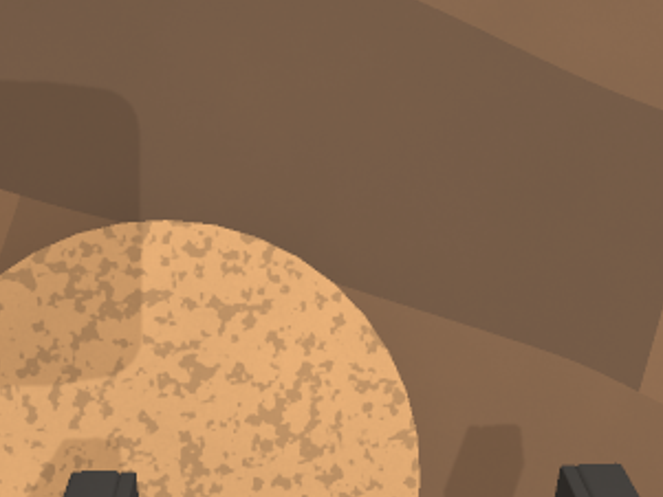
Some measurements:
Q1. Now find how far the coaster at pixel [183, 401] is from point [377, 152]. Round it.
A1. It comes to 0.06 meters.

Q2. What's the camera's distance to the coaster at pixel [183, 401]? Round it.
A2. Close to 0.15 meters.

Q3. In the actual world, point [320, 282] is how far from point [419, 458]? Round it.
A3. Straight line: 0.04 meters.

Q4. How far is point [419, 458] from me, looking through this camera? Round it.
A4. It's 0.15 meters away.

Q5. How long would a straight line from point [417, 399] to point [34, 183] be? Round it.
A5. ~0.09 meters

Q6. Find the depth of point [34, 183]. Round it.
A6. Approximately 0.15 meters.

